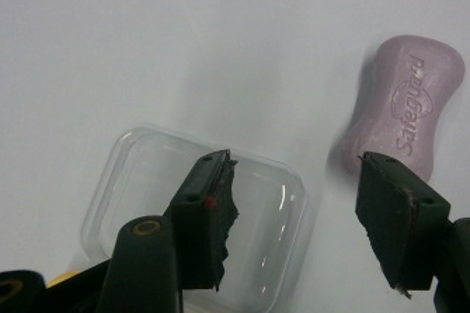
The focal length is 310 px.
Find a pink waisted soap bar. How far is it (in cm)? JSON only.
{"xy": [403, 108], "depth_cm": 16.3}
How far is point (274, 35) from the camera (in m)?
0.216
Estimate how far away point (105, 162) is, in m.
0.219
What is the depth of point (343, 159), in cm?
17.3
